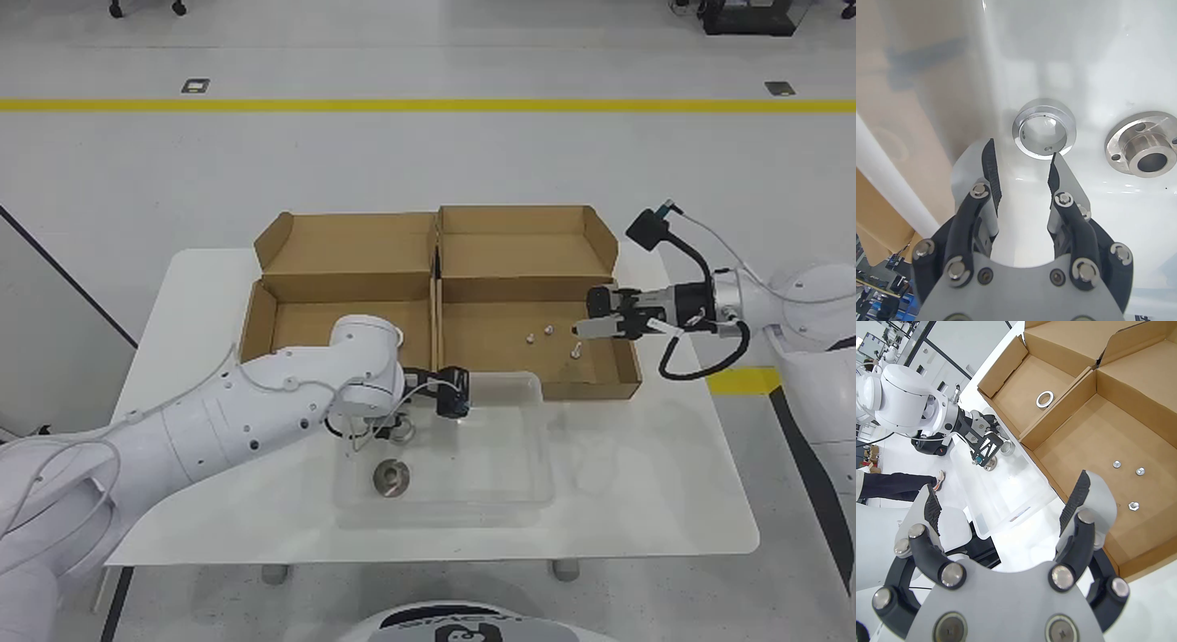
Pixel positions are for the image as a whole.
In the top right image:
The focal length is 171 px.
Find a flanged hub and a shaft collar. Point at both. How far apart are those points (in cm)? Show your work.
Flanged hub: pixel (1120, 145), depth ≈ 12.9 cm
Shaft collar: pixel (1048, 107), depth ≈ 12.4 cm
Difference in the image plane ≈ 6.2 cm
Depth difference = 12.9 - 12.4 = 0.5 cm
Straight-line distance = √(difference in the image plane² + depth difference²) = √(6.2² + 0.5²) = 6.2 cm
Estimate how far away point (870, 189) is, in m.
0.255
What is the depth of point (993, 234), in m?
0.090
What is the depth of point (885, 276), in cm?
297.4
